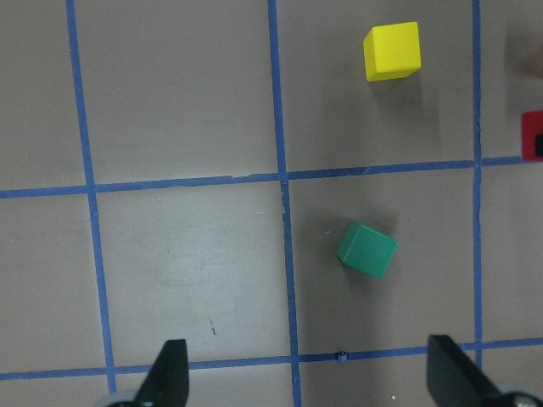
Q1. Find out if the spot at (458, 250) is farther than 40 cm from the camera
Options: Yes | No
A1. Yes

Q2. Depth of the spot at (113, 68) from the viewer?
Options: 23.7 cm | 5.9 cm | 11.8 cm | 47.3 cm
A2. 47.3 cm

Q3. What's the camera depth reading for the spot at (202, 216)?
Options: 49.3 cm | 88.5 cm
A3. 49.3 cm

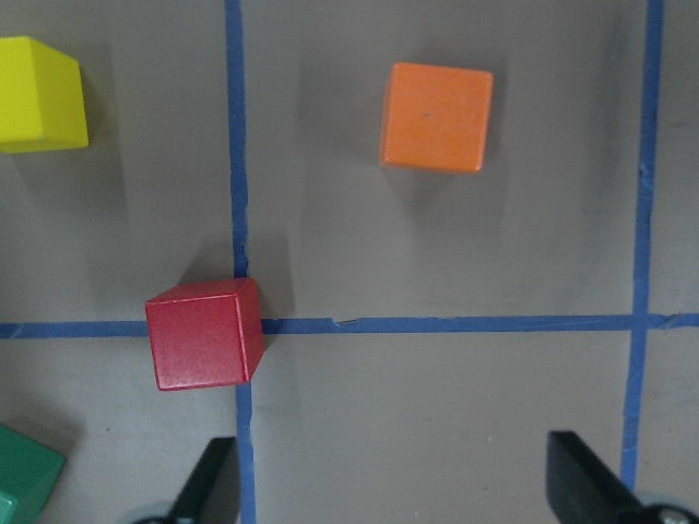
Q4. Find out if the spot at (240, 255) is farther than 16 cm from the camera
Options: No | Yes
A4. Yes

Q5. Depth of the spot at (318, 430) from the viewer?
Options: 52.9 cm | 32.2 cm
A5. 32.2 cm

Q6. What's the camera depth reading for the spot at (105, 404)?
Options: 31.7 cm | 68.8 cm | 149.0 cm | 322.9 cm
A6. 31.7 cm

